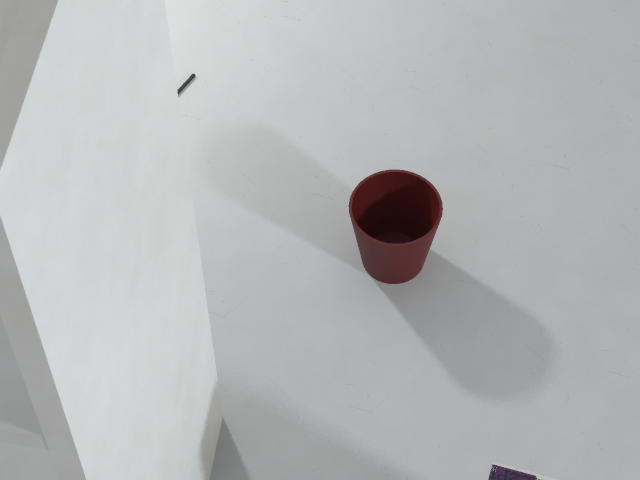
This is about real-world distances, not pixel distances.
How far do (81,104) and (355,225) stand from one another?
26.76 inches

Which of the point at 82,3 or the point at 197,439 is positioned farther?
the point at 197,439

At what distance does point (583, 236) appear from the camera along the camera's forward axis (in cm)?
155.1

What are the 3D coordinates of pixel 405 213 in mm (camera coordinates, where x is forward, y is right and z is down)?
(1528, 87, -27)

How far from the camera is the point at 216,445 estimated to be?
1.42m

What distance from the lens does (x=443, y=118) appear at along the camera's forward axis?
5.379ft

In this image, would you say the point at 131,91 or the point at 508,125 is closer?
the point at 131,91

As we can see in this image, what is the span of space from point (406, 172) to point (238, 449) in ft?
1.04

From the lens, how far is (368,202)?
1.51 metres

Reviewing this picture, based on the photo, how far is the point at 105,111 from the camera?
848 millimetres

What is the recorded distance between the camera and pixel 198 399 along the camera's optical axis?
1.29 meters

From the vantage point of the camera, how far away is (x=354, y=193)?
1475 millimetres

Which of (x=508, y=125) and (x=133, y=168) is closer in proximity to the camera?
(x=133, y=168)

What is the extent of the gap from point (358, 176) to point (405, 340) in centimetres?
20.5

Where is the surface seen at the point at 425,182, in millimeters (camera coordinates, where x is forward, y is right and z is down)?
(1482, 104, -56)

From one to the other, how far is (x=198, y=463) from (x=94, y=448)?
41.3 centimetres

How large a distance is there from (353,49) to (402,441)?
19.28 inches

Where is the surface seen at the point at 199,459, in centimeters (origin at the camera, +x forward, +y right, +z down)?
(133.1, -10.6, 19.4)

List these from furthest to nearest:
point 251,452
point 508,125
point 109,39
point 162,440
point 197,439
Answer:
1. point 508,125
2. point 251,452
3. point 197,439
4. point 162,440
5. point 109,39

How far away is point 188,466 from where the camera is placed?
1277 mm

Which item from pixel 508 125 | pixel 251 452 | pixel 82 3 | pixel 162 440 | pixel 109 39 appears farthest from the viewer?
pixel 508 125

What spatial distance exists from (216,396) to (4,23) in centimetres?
70.9

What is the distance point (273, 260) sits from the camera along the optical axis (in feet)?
5.05
